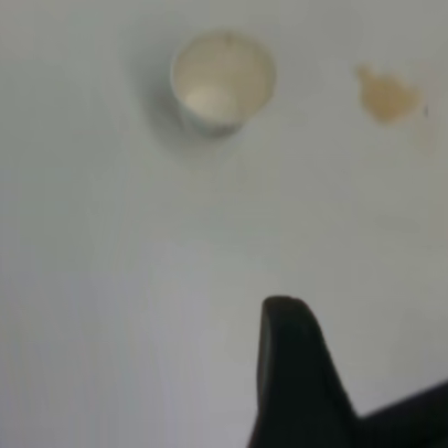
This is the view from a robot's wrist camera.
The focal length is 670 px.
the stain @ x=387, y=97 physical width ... 2 inches
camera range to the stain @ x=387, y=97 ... 26 inches
